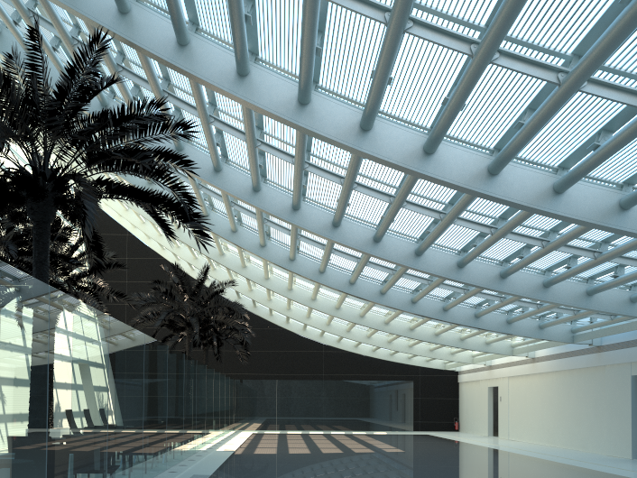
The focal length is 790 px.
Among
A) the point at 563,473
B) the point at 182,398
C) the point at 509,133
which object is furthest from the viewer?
the point at 182,398

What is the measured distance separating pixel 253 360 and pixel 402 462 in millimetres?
22528

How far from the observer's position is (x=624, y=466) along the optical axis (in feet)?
60.1

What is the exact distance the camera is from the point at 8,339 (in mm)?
6817

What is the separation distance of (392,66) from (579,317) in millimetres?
12960

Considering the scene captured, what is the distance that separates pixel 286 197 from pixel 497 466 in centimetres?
811

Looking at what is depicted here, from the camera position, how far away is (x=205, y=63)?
11.7 m

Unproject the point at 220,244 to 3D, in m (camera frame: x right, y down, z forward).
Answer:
(-3.45, 0.22, 27.97)

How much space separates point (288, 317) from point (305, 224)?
1843cm

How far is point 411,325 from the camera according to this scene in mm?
28938

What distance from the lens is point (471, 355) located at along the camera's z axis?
3536 cm

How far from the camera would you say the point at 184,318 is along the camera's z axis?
99.5 ft

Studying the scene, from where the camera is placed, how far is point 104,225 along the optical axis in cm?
4253

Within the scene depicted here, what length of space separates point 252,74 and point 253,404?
98.4 feet

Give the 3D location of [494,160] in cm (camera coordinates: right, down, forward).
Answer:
(240, -103, 1120)

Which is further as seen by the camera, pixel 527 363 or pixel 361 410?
pixel 361 410

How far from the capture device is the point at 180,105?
14.9 m

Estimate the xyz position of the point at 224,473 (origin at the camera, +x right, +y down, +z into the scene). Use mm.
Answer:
(-1975, 4887, 15948)

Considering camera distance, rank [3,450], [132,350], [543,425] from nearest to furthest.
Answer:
[3,450], [132,350], [543,425]

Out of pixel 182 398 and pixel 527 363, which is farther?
pixel 527 363

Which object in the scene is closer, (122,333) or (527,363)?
(122,333)

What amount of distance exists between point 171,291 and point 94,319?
1927cm

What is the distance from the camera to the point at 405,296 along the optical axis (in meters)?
23.5
